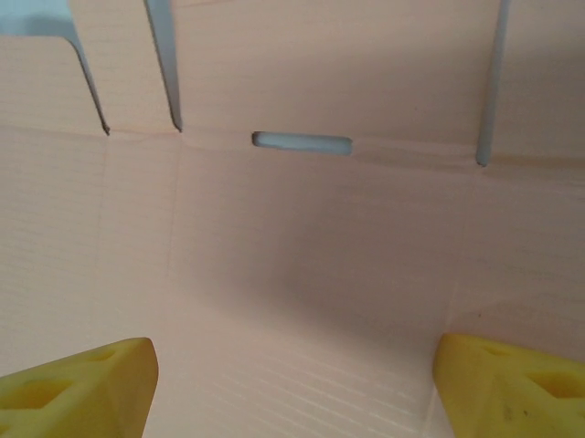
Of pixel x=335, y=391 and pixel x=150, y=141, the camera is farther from pixel x=150, y=141.
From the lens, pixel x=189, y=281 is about 12.5 cm away.
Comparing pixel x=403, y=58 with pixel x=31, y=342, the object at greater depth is pixel x=31, y=342.
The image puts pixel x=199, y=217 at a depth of 12.3 cm.
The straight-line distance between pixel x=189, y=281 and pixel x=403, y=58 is 9.7 cm.
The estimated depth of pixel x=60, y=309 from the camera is 16.2 cm.
